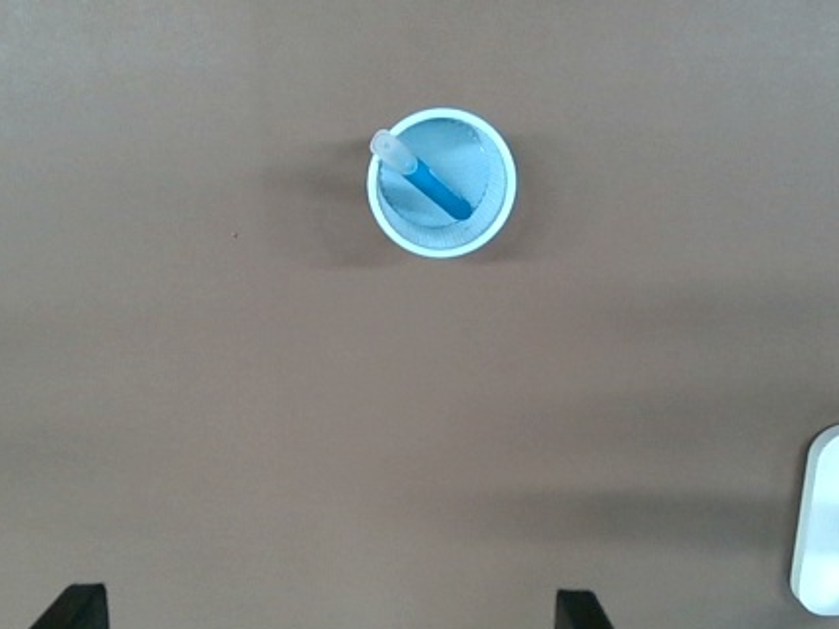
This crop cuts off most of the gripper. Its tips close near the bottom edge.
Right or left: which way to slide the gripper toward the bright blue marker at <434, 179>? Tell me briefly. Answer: The bright blue marker at <434, 179>? right.
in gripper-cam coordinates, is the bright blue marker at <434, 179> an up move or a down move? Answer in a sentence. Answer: It's up.
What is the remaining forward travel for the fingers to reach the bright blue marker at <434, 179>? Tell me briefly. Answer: 36.3 cm along the approach axis.
